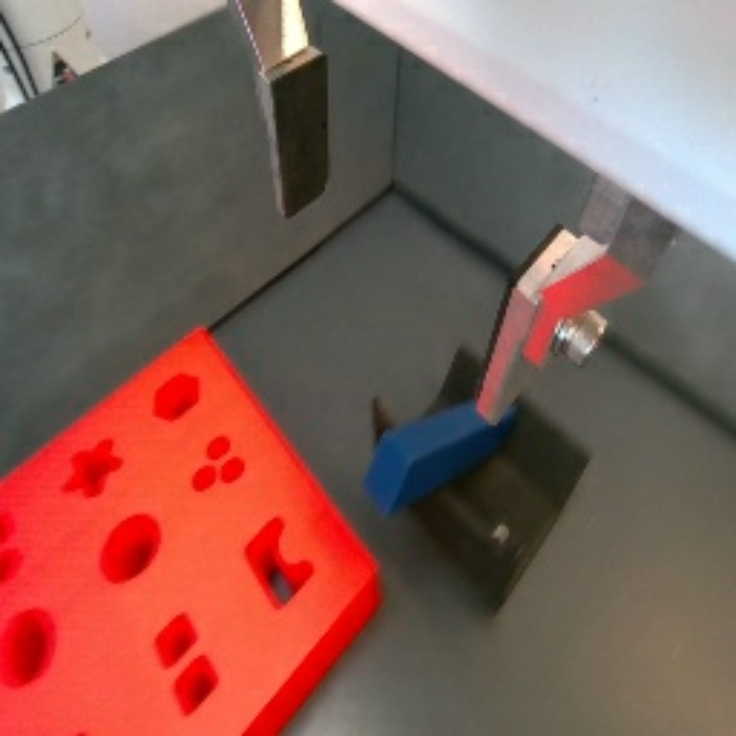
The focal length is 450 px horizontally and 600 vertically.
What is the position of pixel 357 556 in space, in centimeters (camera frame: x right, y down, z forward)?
(-0.1, 8.9, 28.6)

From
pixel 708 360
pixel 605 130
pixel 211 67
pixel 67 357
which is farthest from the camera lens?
pixel 211 67

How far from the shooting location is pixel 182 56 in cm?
44.7

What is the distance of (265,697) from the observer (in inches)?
9.85

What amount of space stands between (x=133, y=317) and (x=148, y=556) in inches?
7.06

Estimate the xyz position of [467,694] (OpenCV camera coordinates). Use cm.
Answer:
(6.9, 15.6, 28.8)

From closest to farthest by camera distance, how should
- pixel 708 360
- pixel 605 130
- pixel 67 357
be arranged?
pixel 605 130 < pixel 708 360 < pixel 67 357

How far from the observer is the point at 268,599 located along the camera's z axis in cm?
27.7

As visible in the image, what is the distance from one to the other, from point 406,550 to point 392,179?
35.7 cm

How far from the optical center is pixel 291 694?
0.269m

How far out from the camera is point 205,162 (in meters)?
0.455

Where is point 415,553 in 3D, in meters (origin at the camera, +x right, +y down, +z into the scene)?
(0.042, 0.102, 0.336)

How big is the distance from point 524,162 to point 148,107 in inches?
14.91

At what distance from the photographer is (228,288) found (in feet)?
1.530

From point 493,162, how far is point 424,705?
1.306ft

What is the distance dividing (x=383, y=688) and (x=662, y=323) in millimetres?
326

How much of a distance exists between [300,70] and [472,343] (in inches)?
12.79

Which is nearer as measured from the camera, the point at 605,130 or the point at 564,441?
the point at 605,130

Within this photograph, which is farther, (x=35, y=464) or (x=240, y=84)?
(x=240, y=84)

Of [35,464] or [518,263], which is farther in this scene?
[518,263]

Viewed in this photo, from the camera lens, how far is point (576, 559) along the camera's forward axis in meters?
0.324

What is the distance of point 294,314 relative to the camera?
1.543 feet

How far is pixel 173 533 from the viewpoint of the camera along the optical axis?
30.3cm
